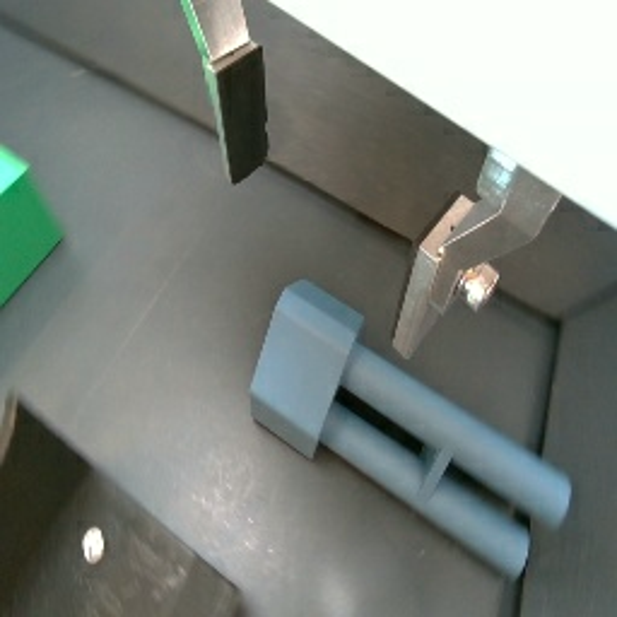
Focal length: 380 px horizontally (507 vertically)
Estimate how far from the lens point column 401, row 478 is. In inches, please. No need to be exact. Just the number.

8

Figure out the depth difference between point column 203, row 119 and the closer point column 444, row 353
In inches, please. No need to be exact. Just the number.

3

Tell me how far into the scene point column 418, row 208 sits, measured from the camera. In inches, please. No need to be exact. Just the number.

11

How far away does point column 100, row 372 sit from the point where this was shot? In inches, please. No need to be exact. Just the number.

9

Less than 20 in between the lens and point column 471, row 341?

Yes

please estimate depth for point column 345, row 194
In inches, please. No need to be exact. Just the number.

11

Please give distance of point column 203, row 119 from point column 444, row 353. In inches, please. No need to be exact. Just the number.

10

